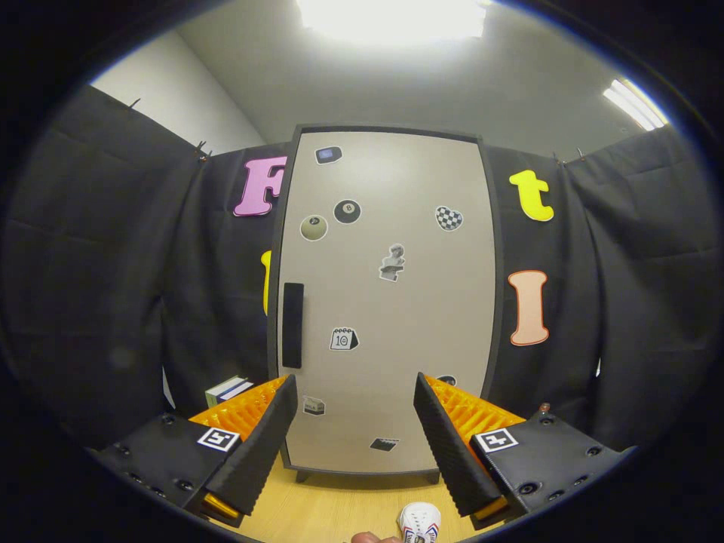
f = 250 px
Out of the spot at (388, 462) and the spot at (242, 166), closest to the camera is the spot at (388, 462).
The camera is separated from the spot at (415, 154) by 0.41 metres.
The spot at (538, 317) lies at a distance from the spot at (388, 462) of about 0.76 metres.
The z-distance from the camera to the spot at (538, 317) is 0.74 metres.
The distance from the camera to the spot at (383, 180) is 0.41 metres.
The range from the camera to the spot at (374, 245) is 0.39 metres.
